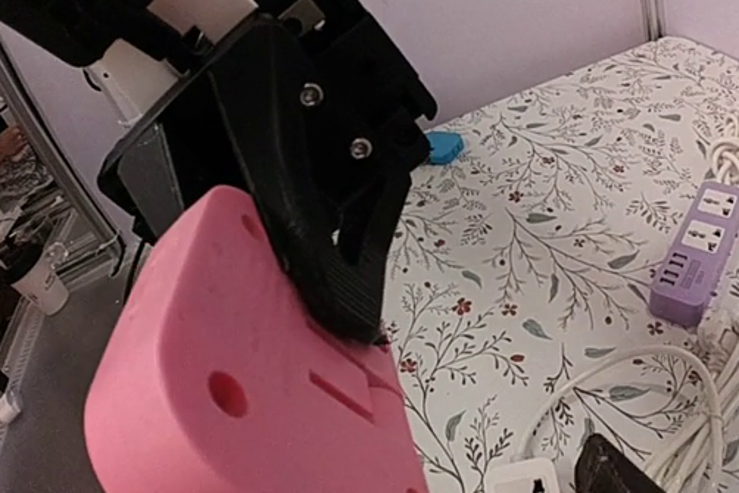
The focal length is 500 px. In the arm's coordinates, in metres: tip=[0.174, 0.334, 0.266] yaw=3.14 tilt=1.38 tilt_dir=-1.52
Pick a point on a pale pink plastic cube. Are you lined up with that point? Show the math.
Pale pink plastic cube: at (250, 439)
Going straight down, the gripper lands at: (417, 466)
Error right in the image ≈ -0.002 m
Error up in the image ≈ -0.020 m (measured parallel to the ground, though from here the point appears above the landing spot)
Image right, in the arm's axes = (cos(yaw), sin(yaw)) = (cos(3.14), sin(3.14)) = (-1.000, 0.002)
Image up, in the arm's axes = (-sin(yaw), cos(yaw)) = (-0.002, -1.000)
Move = error right · image right + error up · image up = -0.002 · (-1.000, 0.002) + (-0.020) · (-0.002, -1.000) = (0.002, 0.020) m
Target = tip + move = (0.174, 0.334) + (0.002, 0.020) = (0.176, 0.354) m
Distance to move = √(0.002² + 0.020²) = 0.02010 m
Lined up (within 0.02 m)? 0.02010 ≥ 0.02, so no
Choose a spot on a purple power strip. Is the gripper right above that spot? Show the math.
Purple power strip: at (692, 268)
Going straight down, the gripper lands at: (417, 466)
Error right in the image ≈ 0.178 m
Error up in the image ≈ 0.225 m
Image right, in the arm's axes = (cos(yaw), sin(yaw)) = (cos(3.14), sin(3.14)) = (-1.000, 0.002)
Image up, in the arm's axes = (-sin(yaw), cos(yaw)) = (-0.002, -1.000)
Move = error right · image right + error up · image up = 0.178 · (-1.000, 0.002) + 0.225 · (-0.002, -1.000) = (-0.178, -0.225) m
Target = tip + move = (0.174, 0.334) + (-0.178, -0.225) = (-0.004, 0.109) m
Distance to move = √((-0.178)² + (-0.225)²) = 0.287 m
Lined up (within 0.02 m)? 0.287 ≥ 0.02, so no
